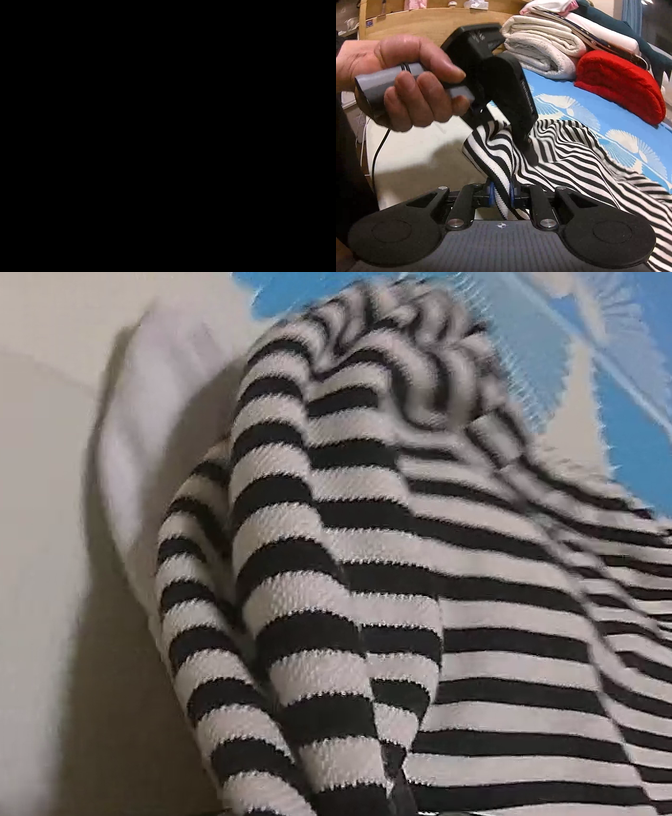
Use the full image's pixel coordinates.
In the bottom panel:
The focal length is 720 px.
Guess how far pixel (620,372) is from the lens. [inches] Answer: 18.7 in
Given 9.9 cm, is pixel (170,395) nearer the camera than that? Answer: no
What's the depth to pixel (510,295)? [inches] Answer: 15.6 in
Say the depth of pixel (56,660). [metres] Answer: 0.187 m
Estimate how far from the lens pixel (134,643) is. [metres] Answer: 0.203 m
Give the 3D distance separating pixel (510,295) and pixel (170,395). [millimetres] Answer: 257 mm
